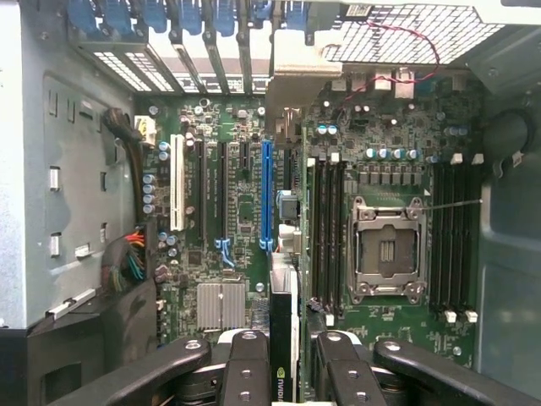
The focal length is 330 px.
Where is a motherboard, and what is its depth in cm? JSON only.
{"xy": [376, 177], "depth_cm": 31.1}
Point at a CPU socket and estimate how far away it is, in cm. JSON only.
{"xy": [385, 236], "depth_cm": 31.5}
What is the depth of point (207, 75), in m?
0.259
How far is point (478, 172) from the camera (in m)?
0.313
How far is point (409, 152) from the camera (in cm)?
30.9
